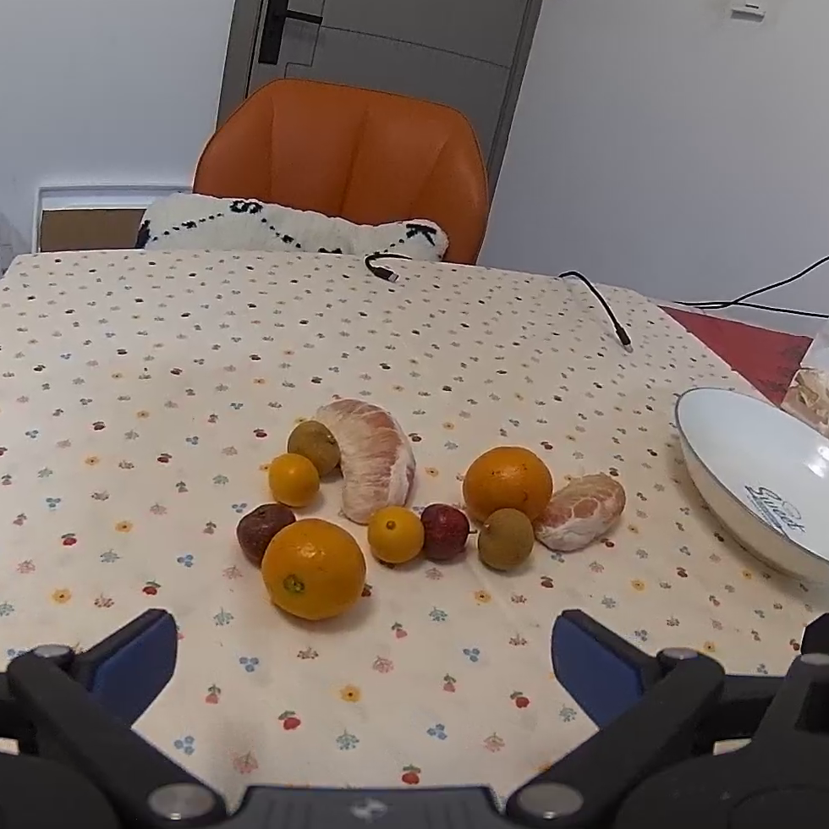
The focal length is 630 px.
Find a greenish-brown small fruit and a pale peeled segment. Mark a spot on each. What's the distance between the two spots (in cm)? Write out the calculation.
Greenish-brown small fruit: at (507, 535), depth ≈ 28.1 cm
Pale peeled segment: at (376, 450), depth ≈ 32.2 cm
Gap in the image plane ≈ 7.1 cm
Depth gap = 32.2 − 28.1 = 4.1 cm
Straight-line distance = √(gap in the image plane² + depth gap²) = √(7.1² + 4.1²) = 8.2 cm
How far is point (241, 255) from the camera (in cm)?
57.2
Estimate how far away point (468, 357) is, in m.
0.472
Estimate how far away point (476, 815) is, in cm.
5.8
